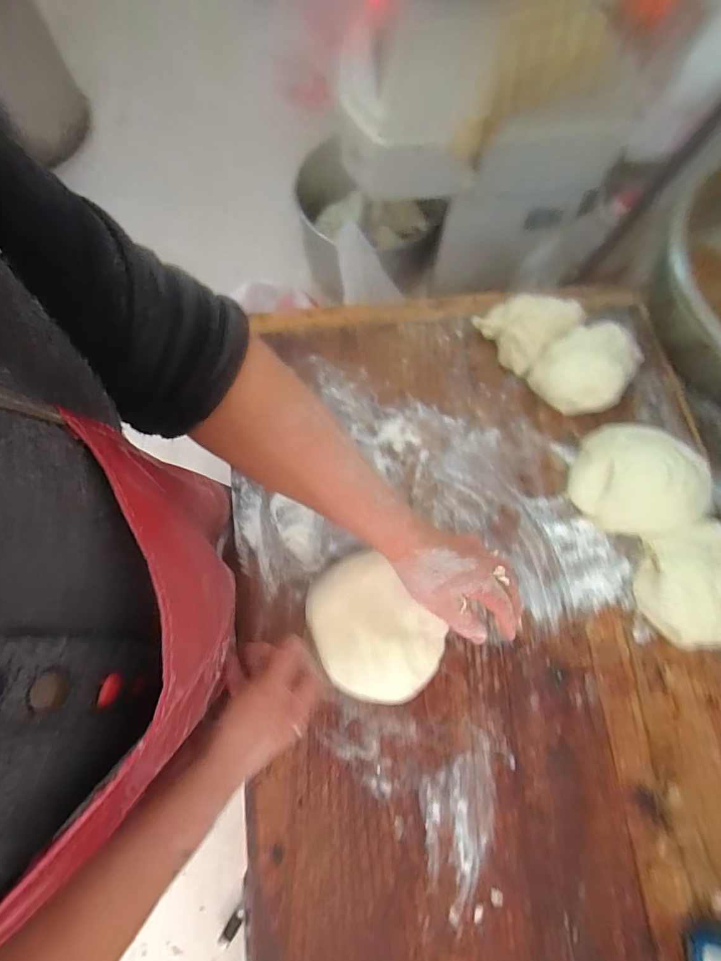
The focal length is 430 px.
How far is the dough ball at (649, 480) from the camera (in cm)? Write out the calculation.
Endpoints: (567, 480), (713, 480)
Real size: about 16.6 cm
Apparent size = 713 - 567 = 146 px
Depth = focal length * real size / apparent size = 430 * 16.6 / 146 = 48.9 cm
